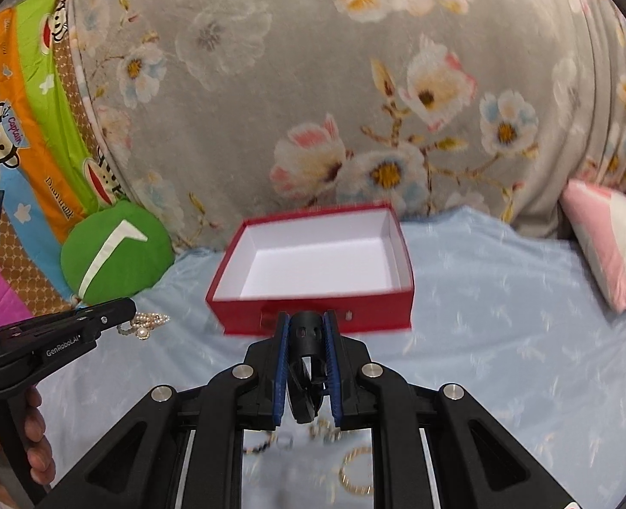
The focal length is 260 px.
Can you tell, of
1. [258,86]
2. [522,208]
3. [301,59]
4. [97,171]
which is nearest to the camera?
[301,59]

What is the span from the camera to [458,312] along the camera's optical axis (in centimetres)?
40.0

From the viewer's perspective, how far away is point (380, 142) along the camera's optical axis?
0.51 m

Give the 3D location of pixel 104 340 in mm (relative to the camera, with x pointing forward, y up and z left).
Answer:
(456, -201, 483)

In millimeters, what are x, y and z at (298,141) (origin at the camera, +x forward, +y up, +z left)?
(520, 236, 29)

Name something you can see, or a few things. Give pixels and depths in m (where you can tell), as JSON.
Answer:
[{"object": "pearl necklace", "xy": [147, 325]}, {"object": "black round jewelry holder", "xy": [306, 353], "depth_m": 0.097}]

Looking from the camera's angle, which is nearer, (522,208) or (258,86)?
(258,86)

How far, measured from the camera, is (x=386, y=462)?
0.135ft

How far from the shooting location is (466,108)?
0.42 m

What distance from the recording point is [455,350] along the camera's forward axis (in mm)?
335

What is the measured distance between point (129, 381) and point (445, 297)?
0.60 meters

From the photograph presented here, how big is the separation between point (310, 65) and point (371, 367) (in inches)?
20.34

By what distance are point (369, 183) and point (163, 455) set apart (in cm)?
59.6

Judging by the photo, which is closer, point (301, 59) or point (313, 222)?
point (301, 59)

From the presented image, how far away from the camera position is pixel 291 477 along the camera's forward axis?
0.22 m

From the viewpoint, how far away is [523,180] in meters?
0.47

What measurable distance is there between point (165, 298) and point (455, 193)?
2.432 ft

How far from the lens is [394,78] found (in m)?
0.41
